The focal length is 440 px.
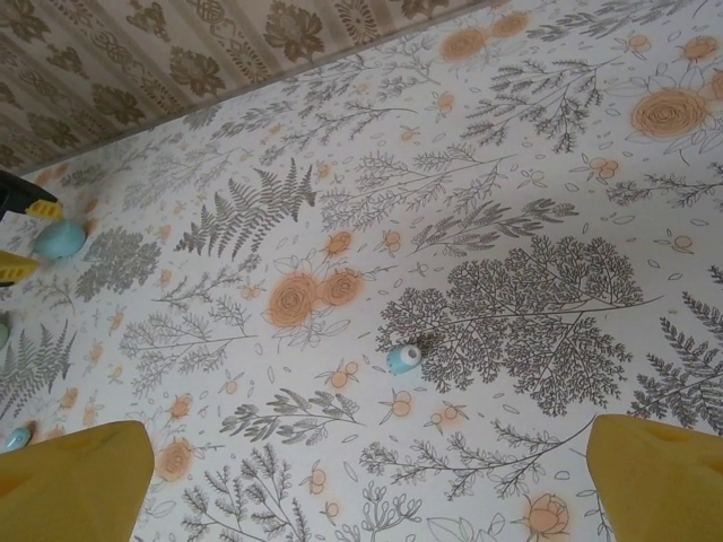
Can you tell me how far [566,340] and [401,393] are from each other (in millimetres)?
100

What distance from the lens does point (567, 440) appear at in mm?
221

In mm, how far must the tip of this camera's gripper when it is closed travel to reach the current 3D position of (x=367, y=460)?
183

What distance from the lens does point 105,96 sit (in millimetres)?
578

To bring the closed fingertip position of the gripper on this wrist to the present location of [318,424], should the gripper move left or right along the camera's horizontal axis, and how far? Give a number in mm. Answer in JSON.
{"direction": "left", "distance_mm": 31}

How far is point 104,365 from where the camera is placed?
396 millimetres

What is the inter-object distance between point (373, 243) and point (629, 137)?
0.183m

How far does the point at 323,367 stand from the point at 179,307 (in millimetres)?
165

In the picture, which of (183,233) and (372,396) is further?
(183,233)

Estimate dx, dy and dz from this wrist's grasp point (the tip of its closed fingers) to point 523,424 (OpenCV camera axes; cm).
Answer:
(8.3, 4.6, 14.0)

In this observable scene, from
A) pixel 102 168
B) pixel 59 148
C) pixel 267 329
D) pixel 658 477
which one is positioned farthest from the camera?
pixel 59 148

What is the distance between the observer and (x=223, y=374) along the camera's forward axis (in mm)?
334

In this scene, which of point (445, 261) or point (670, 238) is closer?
point (670, 238)

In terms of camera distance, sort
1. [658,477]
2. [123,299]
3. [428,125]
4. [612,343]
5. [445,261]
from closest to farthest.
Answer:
1. [658,477]
2. [612,343]
3. [445,261]
4. [428,125]
5. [123,299]

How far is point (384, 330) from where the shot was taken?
293 mm

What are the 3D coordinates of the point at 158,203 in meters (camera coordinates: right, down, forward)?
(-0.224, -0.073, 0.477)

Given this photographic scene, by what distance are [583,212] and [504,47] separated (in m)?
0.176

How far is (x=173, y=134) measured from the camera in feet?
1.741

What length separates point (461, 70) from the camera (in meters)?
0.373

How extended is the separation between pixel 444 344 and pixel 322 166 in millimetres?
202

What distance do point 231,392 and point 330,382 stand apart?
0.271 ft

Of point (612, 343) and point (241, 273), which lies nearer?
point (612, 343)

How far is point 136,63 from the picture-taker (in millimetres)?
528

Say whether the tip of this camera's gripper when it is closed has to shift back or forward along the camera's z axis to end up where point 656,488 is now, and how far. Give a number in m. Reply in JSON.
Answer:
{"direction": "back", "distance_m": 0.020}

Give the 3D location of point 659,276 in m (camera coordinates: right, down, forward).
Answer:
(0.160, 0.003, 0.237)

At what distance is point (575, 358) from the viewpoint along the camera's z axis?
23.7 cm

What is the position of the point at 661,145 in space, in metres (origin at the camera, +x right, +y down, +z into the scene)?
(0.183, -0.078, 0.270)
